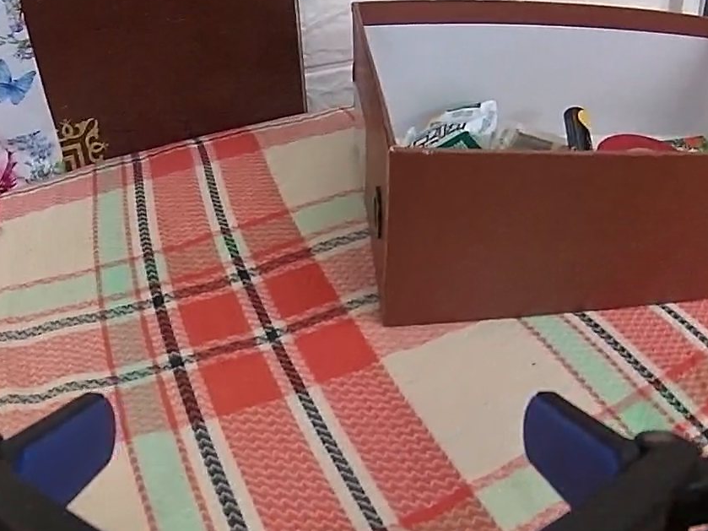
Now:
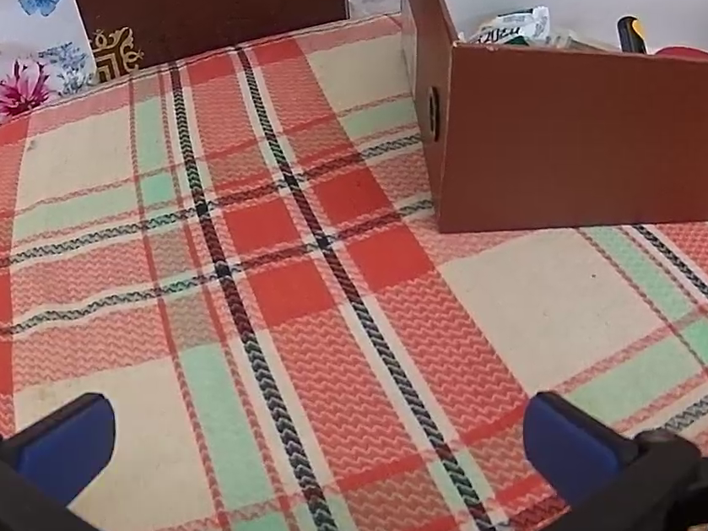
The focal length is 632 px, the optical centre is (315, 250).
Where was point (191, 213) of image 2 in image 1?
[148, 304]
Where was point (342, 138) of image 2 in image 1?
[293, 233]
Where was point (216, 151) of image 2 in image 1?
[173, 244]
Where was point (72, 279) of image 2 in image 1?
[34, 364]
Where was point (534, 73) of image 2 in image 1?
[473, 173]
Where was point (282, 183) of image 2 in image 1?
[235, 277]
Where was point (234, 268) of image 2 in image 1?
[187, 358]
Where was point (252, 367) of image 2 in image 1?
[202, 454]
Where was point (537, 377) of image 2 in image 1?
[475, 462]
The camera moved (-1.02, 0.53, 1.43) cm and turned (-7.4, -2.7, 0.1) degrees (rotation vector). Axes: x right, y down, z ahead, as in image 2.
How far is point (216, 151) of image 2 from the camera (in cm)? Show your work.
Same point in image 1: (173, 244)
Lens distortion: small
With the camera's turn undone = (173, 244) rotated by (7.4, 2.7, -0.1) degrees = (203, 162)
Parallax in x = 203 - 216 = -13 px
Pixels from centre = 203 - 315 = -112 px
Depth = (focal length * move right - pixels from centre * move ahead) / parallax = (632 * (-1.02) - (-112) * 1.43) / (-13) = (-644.64 - (-160.16)) / (-13) = -484.48 / (-13) = 37.3 cm
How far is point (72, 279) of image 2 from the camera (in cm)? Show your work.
Same point in image 1: (34, 364)
Lens distortion: too large to triangulate
Estimated depth: about 30.5 cm
